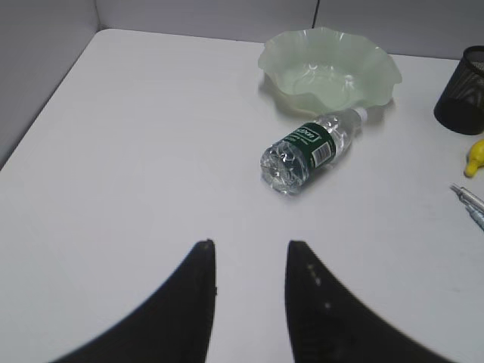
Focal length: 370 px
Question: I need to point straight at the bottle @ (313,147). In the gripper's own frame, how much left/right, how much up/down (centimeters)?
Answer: right: 8.0, down: 6.3

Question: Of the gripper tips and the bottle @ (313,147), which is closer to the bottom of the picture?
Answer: the gripper tips

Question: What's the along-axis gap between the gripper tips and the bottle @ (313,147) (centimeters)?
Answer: 31.9

